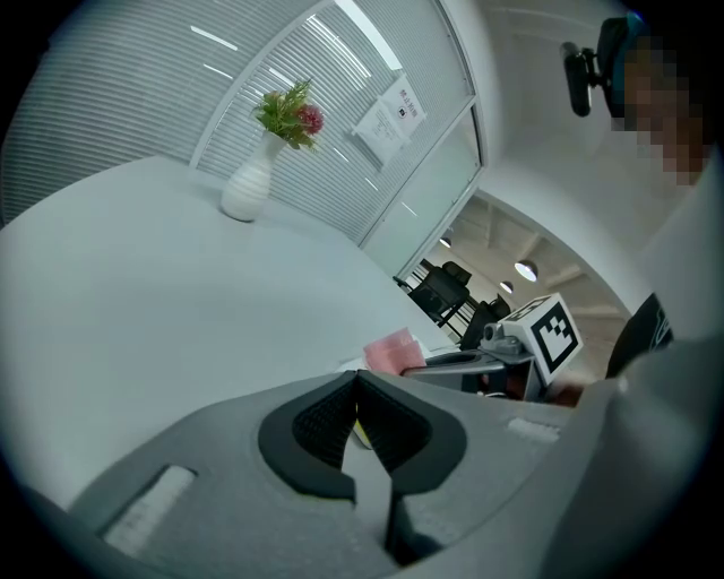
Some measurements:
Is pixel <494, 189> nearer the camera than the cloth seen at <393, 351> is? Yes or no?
No
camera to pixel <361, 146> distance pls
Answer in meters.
0.802 meters
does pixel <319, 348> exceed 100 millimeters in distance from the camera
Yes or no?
Yes
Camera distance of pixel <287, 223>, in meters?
0.531 meters
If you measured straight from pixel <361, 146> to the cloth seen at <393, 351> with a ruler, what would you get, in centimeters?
106.6 centimeters
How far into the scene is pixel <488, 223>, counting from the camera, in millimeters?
3706 millimeters
